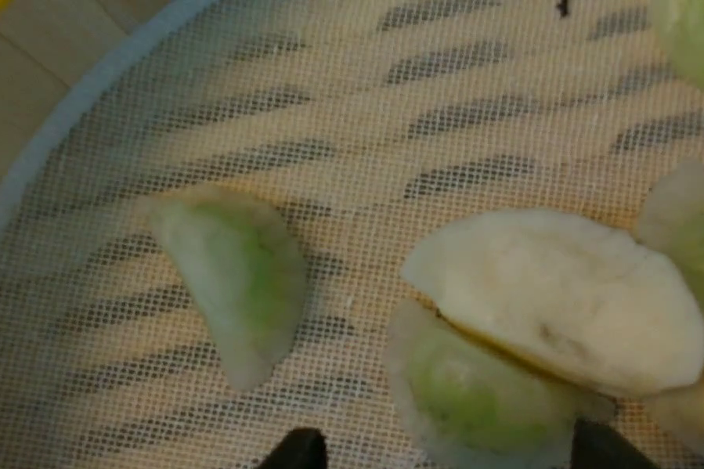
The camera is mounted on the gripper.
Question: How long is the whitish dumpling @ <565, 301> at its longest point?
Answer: Maybe 55 mm.

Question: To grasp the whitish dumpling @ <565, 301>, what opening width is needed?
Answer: Just about 30 mm.

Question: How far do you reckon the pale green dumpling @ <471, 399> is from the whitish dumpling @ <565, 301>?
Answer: Estimated: 25 mm.

